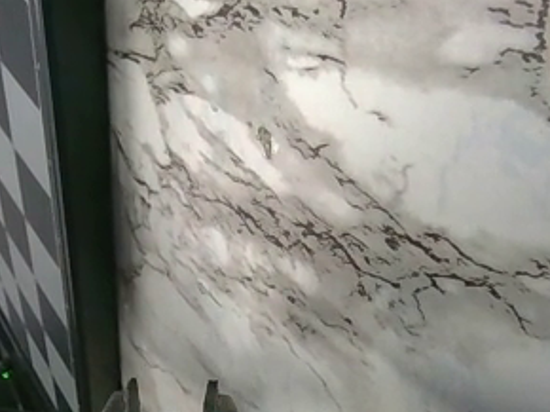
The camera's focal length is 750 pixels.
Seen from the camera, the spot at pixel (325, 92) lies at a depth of 14.6 centimeters.
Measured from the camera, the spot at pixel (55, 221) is 26.2 centimeters away.
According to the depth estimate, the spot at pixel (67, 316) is 29.6 centimeters from the camera.
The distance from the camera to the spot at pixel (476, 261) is 12.4 centimeters.
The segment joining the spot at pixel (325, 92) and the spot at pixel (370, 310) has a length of 4.4 centimeters.
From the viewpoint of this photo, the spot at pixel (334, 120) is 14.6 centimeters away.
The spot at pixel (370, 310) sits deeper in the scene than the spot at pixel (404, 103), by 2.5 centimeters.
